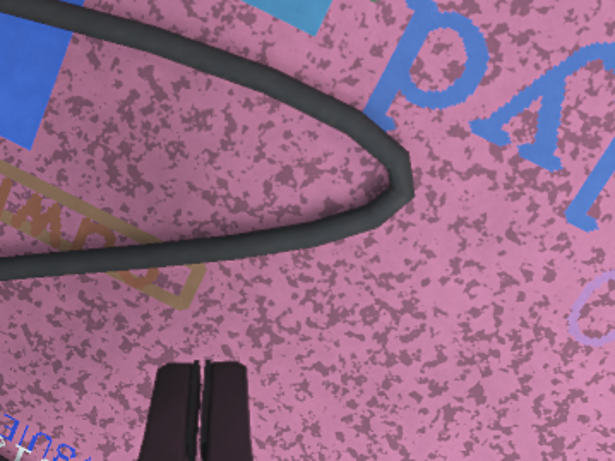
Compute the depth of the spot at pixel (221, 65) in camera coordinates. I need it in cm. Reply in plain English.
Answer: The distance from the camera to the spot at pixel (221, 65) is 12.3 cm.
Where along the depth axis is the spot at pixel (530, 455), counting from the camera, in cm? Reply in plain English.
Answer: The spot at pixel (530, 455) lies at roughly 14.7 cm from the camera.
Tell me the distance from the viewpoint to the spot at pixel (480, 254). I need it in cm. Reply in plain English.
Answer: The image puts the spot at pixel (480, 254) at a depth of 13.5 cm.
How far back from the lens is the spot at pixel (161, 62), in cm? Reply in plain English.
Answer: From where the picture was taken, the spot at pixel (161, 62) is about 12.9 cm away.
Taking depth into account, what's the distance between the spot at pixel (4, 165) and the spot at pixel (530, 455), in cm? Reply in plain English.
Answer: Straight-line distance, the spot at pixel (4, 165) to the spot at pixel (530, 455): 12.0 cm.
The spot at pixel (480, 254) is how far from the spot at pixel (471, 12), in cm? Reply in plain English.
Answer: The Euclidean distance from the spot at pixel (471, 12) to the spot at pixel (480, 254) measures 4.4 cm.
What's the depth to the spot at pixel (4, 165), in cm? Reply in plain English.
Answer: The range from the camera to the spot at pixel (4, 165) is 13.8 cm.
